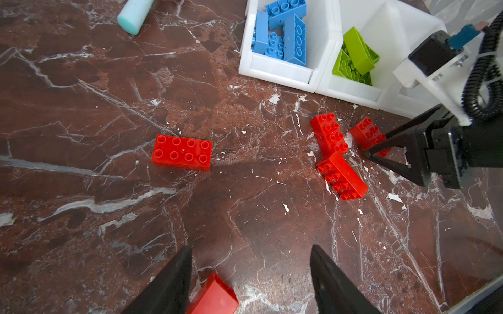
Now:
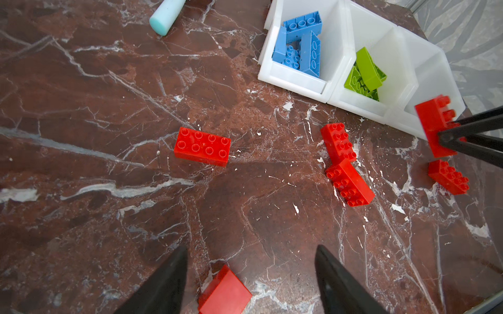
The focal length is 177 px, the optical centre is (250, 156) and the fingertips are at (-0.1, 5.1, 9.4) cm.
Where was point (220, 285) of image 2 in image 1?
[206, 295]
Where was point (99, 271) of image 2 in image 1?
[83, 290]
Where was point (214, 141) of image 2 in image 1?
[193, 146]
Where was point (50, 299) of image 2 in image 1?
out of view
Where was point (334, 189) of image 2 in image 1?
[325, 183]
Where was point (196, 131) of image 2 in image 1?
[174, 137]
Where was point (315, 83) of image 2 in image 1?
[301, 72]
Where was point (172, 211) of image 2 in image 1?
[155, 222]
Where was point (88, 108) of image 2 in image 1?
[59, 122]
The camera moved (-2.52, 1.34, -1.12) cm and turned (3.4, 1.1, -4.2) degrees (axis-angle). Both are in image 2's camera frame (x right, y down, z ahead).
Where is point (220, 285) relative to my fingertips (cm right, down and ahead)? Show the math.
Same point in image 1: (206, 295)
Lens distortion: small
Corrected for the turn = (206, 295) rotated by (-3.4, -1.1, 4.2) degrees = (189, 310)
Disparity in x = 189 − 220 = -31 px
Pixels from centre = 189 − 250 = -61 px
Depth = (focal length × move right − pixels from centre × move ahead) ÷ disparity = (177 × (-2.52) − (-61) × (-1.12)) ÷ (-31) = (-446.04 − 68.32) ÷ (-31) = -514.36 ÷ (-31) = 16.6 cm
Right of the camera ≈ -2.8 cm
Down from the camera ≈ 11.4 cm
From the fingertips = (right, down, depth) − fingertips = (-2.8, 11.4, 16.6) − (-0.1, 5.1, 9.4) = (-2.7, 6.3, 7.2) cm
Between the fingers? no
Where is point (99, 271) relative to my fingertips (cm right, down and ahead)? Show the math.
Same point in image 1: (83, 290)
Lens distortion: small
Corrected for the turn = (83, 290) rotated by (-3.4, -1.1, 4.2) degrees = (58, 296)
Disparity in x = 58 − 99 = -41 px
Pixels from centre = 58 − 250 = -192 px
Depth = (focal length × move right − pixels from centre × move ahead) ÷ disparity = (177 × (-2.52) − (-192) × (-1.12)) ÷ (-41) = (-446.04 − 215.04) ÷ (-41) = -661.08 ÷ (-41) = 16.1 cm
Right of the camera ≈ -13.9 cm
Down from the camera ≈ 9.9 cm
From the fingertips = (right, down, depth) − fingertips = (-13.9, 9.9, 16.1) − (-0.1, 5.1, 9.4) = (-13.8, 4.8, 6.7) cm
Between the fingers? no
